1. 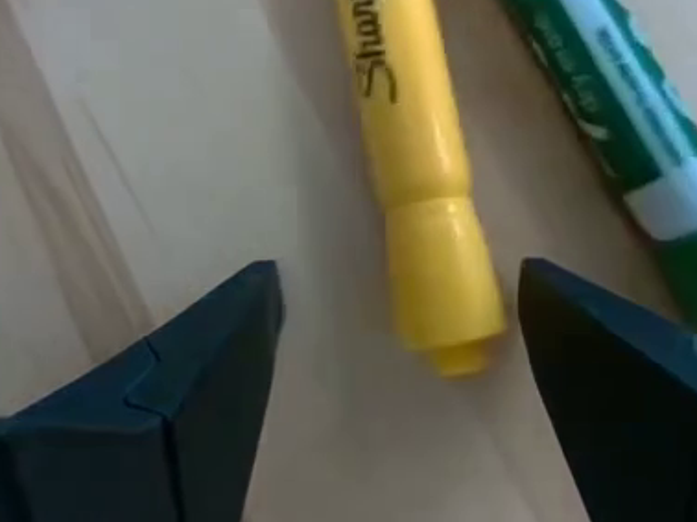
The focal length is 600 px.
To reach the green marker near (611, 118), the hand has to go right.
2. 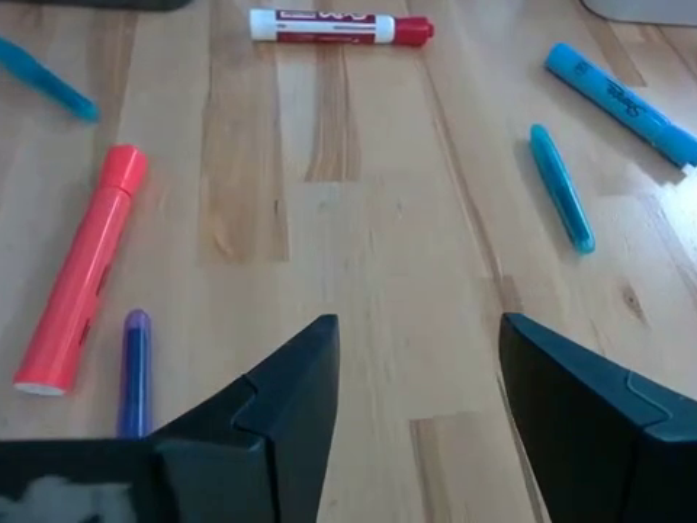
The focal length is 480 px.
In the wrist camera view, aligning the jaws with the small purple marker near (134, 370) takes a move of 11.0 cm left and 5.3 cm down.
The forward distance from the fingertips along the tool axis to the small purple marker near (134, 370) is 6.5 cm.
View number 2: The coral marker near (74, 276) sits 16.5 cm from the gripper's fingertips.
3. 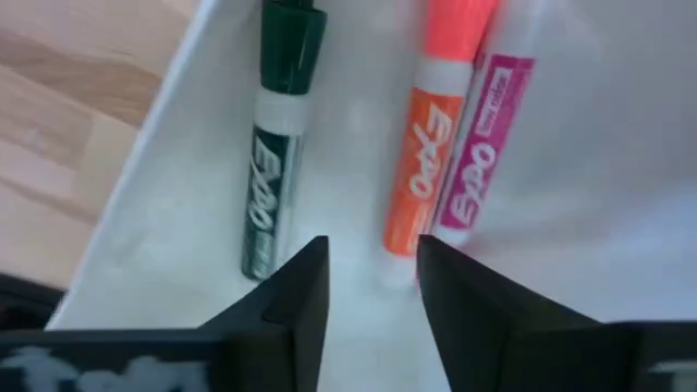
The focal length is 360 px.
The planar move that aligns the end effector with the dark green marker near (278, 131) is 3.3 cm left and 3.3 cm up.
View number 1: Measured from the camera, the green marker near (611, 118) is 10.2 cm away.
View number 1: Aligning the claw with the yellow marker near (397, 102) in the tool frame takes 0.3 cm left and 3.4 cm up.
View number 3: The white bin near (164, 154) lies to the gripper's left.
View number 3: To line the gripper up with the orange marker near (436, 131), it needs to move 1.9 cm right.
